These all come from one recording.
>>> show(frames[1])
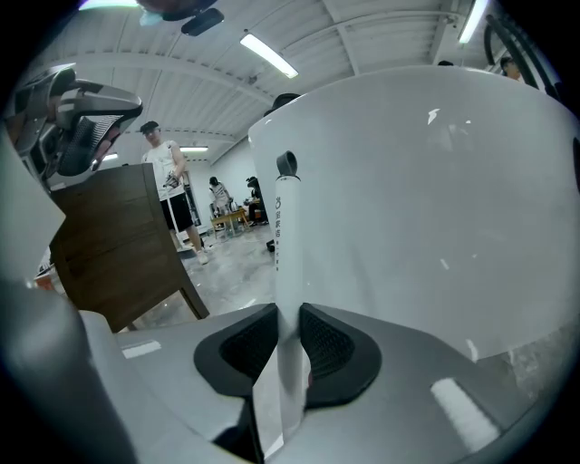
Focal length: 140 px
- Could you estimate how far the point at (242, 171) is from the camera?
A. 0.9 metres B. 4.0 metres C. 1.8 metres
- B
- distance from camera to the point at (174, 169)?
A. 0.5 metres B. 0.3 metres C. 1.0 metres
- C
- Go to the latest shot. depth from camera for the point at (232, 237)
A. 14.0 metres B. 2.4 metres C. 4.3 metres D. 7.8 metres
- B
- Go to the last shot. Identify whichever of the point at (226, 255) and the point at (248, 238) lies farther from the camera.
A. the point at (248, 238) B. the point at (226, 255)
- A
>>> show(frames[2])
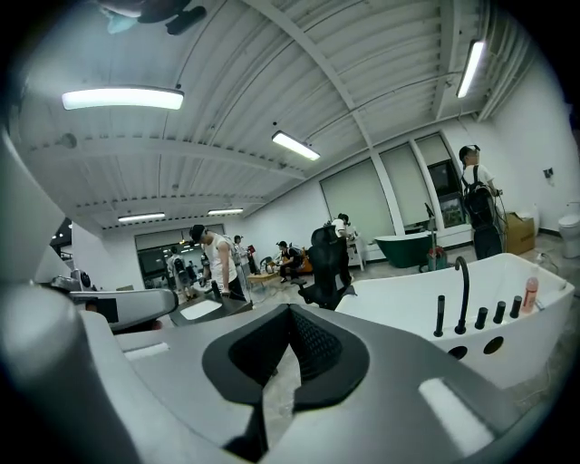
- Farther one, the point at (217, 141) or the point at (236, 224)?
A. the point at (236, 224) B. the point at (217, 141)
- A
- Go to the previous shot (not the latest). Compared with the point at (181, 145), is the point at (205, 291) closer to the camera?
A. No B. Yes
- B
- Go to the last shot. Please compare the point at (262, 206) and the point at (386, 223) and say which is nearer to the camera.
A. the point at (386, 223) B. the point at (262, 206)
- A
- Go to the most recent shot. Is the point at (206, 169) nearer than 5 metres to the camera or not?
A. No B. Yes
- B
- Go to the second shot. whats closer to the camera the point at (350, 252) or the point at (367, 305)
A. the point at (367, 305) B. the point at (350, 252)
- A
